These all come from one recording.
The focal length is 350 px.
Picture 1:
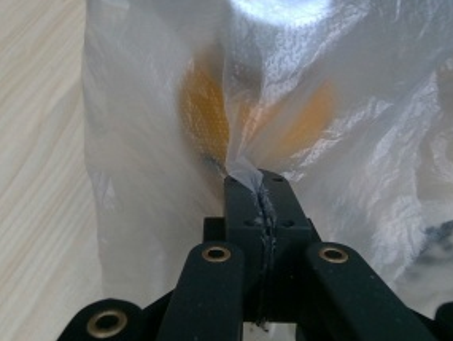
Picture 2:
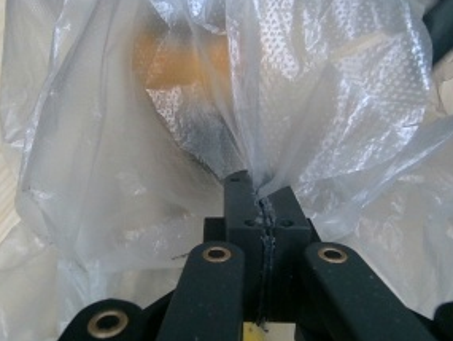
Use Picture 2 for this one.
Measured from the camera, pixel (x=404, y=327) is 5 centimetres away.
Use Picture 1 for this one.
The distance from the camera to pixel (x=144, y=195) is 22 centimetres.
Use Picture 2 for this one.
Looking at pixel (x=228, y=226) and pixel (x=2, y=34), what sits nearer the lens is pixel (x=228, y=226).
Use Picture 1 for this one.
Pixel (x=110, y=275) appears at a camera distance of 21 centimetres.
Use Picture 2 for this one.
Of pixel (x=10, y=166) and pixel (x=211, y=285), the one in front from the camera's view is pixel (x=211, y=285).
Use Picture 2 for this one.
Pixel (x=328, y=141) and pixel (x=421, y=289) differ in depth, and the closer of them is pixel (x=328, y=141).
